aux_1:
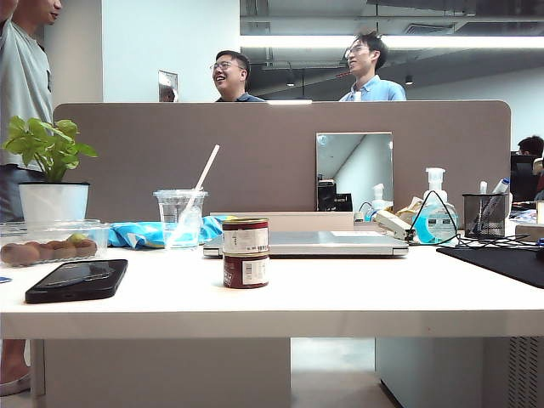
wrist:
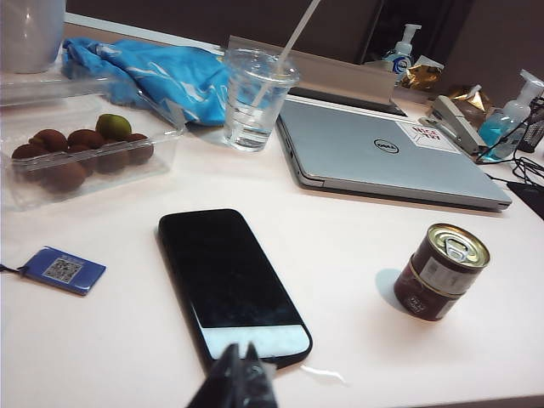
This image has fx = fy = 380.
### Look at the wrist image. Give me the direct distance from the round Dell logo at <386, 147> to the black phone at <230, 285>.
37.8 centimetres

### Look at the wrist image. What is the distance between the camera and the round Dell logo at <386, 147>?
I'd say 59.1 centimetres.

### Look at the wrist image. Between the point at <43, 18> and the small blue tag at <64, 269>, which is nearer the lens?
The small blue tag at <64, 269> is nearer the lens.

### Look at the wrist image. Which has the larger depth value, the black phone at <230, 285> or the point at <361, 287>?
Looks like the point at <361, 287>.

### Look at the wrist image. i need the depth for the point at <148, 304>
About 28.9 centimetres from the camera.

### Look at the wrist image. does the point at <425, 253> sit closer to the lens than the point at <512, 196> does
yes

